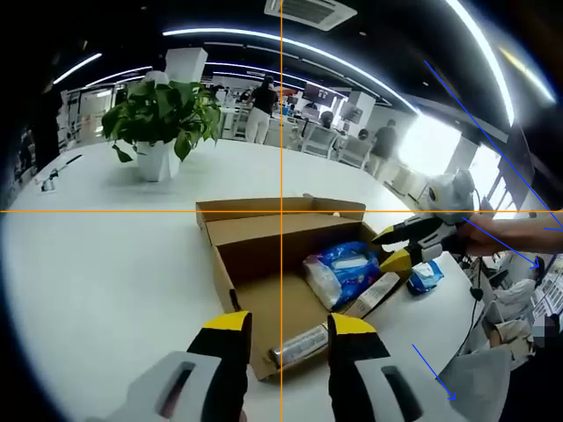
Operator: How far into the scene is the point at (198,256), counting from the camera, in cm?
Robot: Approx. 28.9 cm
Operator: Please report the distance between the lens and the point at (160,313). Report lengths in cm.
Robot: Approx. 18.7 cm
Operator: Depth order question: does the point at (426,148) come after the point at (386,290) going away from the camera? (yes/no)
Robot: Yes
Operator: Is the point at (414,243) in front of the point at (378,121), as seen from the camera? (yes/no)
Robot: Yes
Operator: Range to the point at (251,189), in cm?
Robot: Approx. 52.1 cm
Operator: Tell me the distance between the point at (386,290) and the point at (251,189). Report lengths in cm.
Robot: Approx. 43.0 cm
